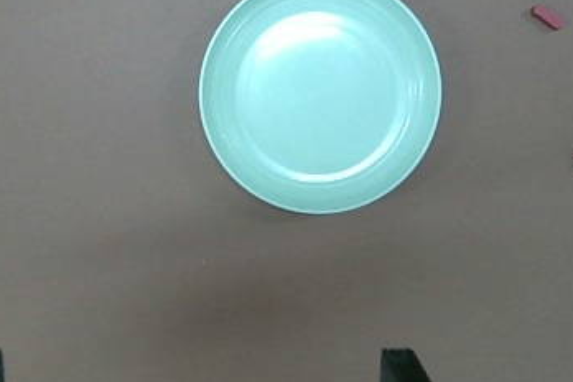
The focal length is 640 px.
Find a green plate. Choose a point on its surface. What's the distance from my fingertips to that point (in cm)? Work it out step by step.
Where the fingertips would meet: at (194, 362), depth ≈ 16.4 cm
Green plate: at (321, 73), depth ≈ 53.6 cm
Ahead = object depth - fingertip depth = 53.6 - 16.4 = 37.2 cm
Right of the fingertips ≈ 8.4 cm
Down from the fingertips ≈ -10.2 cm
Total distance = √(ahead² + right² + down²) = √(37.2² + 8.4² + (-10.2)²) = 39.5 cm
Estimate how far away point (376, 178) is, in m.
0.532
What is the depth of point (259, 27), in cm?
53.3
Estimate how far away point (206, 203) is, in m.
0.553
